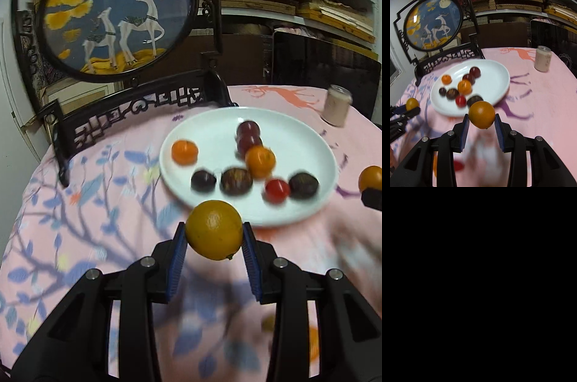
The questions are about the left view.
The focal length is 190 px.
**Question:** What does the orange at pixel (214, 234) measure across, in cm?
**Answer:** About 3.4cm.

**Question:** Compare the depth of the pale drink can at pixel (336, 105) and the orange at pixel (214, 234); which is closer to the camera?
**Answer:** The orange is closest.

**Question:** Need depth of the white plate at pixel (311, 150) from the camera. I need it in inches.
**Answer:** It's about 11.0in away.

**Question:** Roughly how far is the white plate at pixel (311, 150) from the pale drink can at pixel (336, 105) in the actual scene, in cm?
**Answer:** 17.8cm or so.

